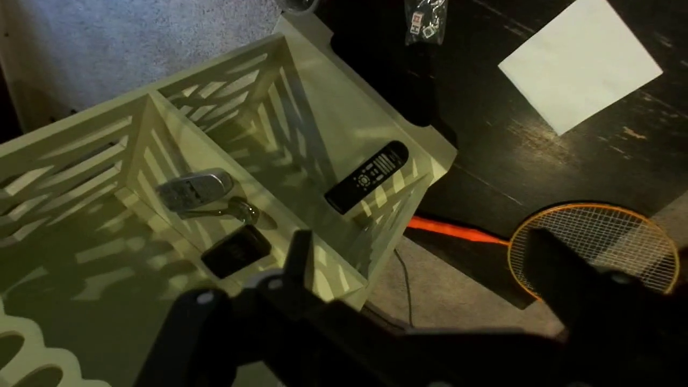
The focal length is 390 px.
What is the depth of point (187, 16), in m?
1.43
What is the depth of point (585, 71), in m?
0.65
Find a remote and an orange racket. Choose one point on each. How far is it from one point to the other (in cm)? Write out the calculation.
Remote: at (368, 176), depth ≈ 78.7 cm
Orange racket: at (596, 231), depth ≈ 78.3 cm
Gap across the image ≈ 46.6 cm
Depth gap = 78.7 − 78.3 = 0.4 cm
Distance = √(gap across the image² + depth gap²) = √(46.6² + 0.4²) = 46.6 cm
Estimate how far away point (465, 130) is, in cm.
78.0
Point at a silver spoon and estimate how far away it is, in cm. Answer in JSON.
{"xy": [242, 210], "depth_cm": 53.0}
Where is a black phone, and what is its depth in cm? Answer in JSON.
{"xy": [236, 250], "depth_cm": 57.4}
